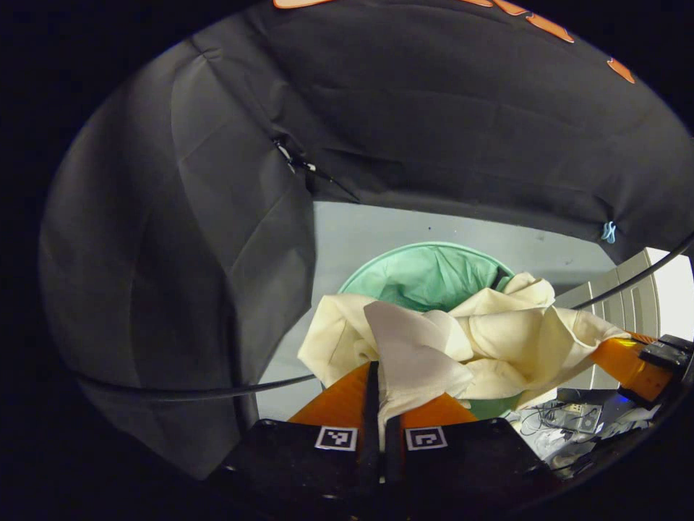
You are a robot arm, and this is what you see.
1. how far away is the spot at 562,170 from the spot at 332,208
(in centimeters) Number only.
103.5
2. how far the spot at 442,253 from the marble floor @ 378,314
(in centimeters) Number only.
No marble floor visible
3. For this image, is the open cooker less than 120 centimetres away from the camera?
Not in the image
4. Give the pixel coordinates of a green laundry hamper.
426,278
